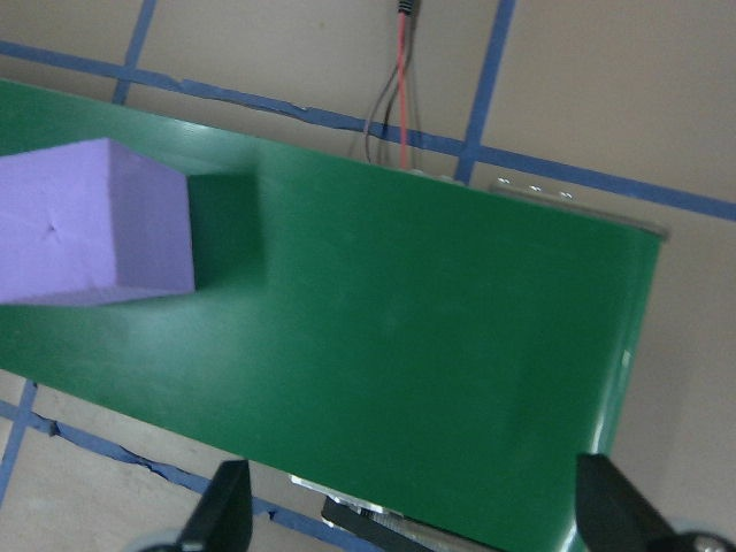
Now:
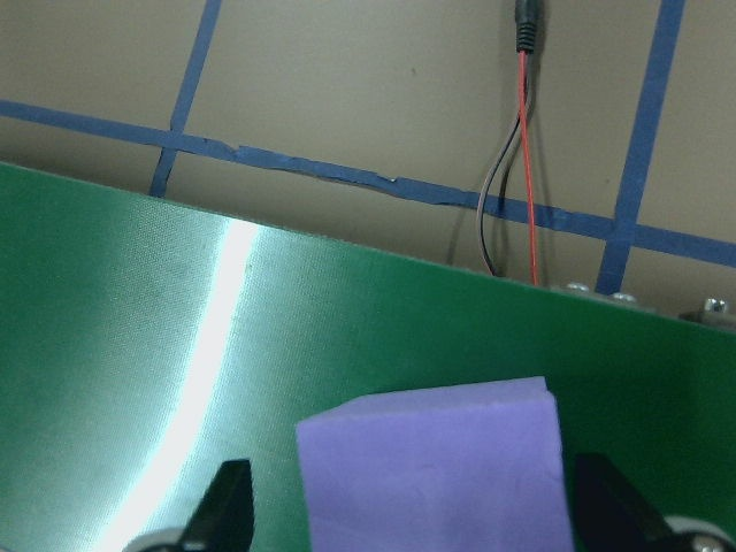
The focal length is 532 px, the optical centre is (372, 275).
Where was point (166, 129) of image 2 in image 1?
[121, 64]
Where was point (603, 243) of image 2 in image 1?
[456, 158]
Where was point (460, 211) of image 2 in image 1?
[355, 134]
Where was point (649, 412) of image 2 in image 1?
[452, 246]
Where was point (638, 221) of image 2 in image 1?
[481, 143]
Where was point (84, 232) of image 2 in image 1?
[57, 130]
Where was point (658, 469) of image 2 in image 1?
[456, 283]
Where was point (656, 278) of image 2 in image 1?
[491, 184]
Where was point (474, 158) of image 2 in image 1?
[366, 93]
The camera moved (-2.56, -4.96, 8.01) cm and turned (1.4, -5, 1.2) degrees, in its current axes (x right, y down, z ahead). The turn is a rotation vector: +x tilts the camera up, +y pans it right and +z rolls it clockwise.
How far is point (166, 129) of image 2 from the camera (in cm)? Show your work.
In image 1: (121, 64)
Lens distortion: small
Without the rotation = (121, 64) rotated by (-1.4, 5, -1.2) degrees = (174, 91)
Disparity in y = 91 - 129 = -38 px
Pixels from centre = 91 - 275 = -184 px
Depth = (focal length × move down - pixels from centre × move ahead) / disparity = (532 × (-4.96) - (-184) × 8.01) / (-38) = (-2638.72 - (-1473.84)) / (-38) = -1164.88 / (-38) = 30.7 cm
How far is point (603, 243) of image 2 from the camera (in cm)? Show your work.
In image 1: (456, 158)
Lens distortion: small
Without the rotation = (456, 158) rotated by (-1.4, 5, -1.2) degrees = (501, 167)
Disparity in x = 501 - 603 = -102 px
Pixels from centre = 501 - 372 = 129 px
Depth = (focal length × move right - pixels from centre × move ahead) / disparity = (532 × (-2.56) - 129 × 8.01) / (-102) = (-1361.92 - 1033.29) / (-102) = -2395.21 / (-102) = 23.5 cm
